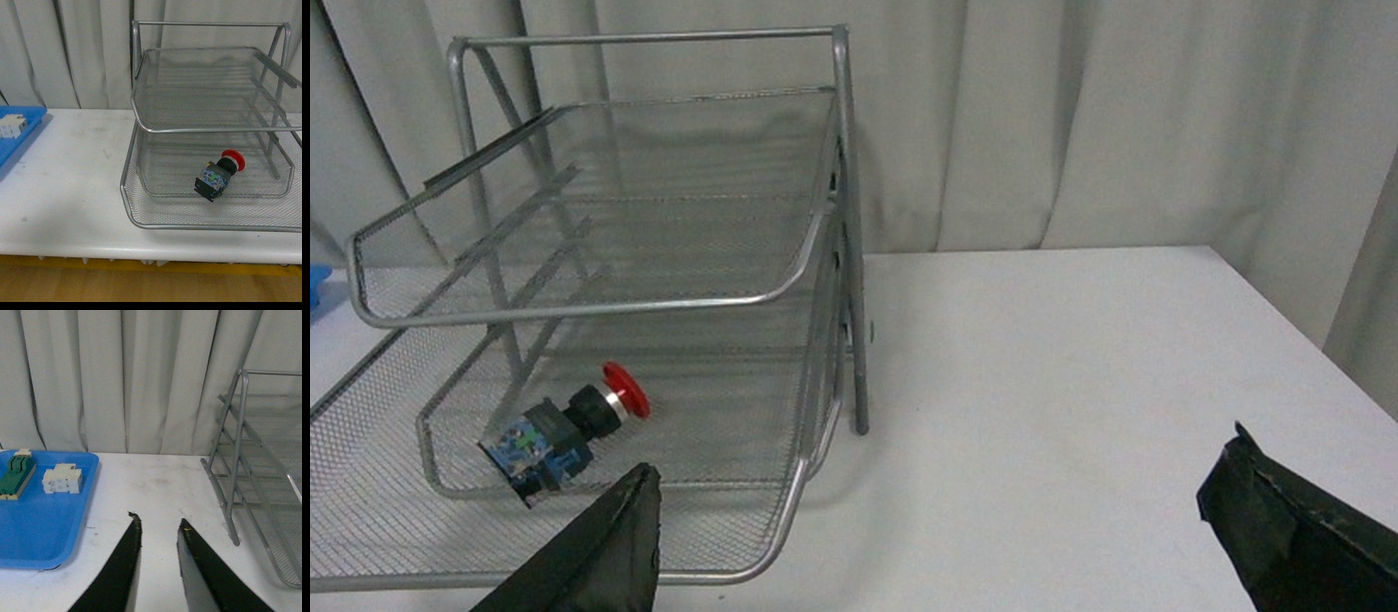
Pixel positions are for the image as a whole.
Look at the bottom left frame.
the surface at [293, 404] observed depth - 60.4 centimetres.
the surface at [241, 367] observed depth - 56.2 centimetres.
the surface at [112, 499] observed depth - 52.4 centimetres.
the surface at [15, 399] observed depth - 57.3 centimetres.
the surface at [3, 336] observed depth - 49.5 centimetres.
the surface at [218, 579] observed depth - 6.8 centimetres.
